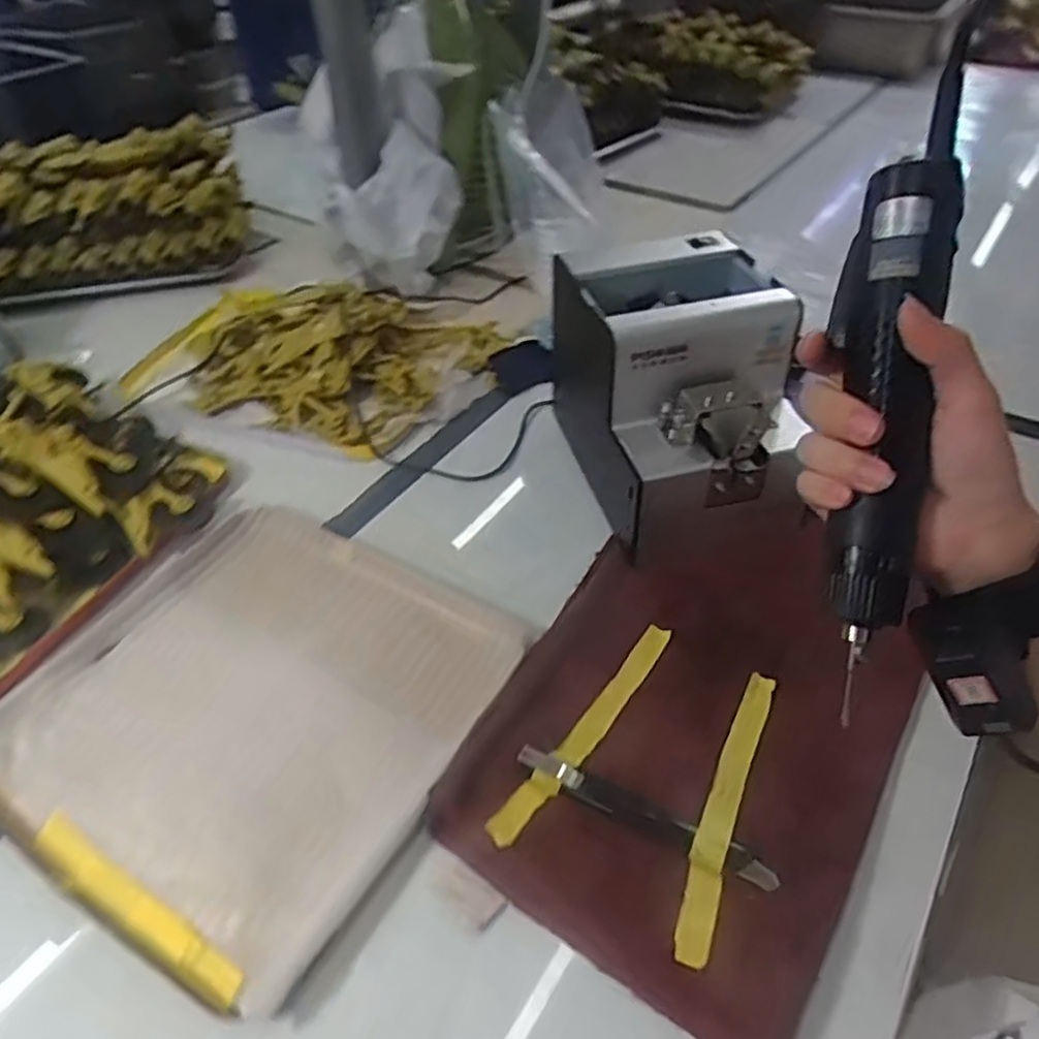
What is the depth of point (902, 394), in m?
0.308
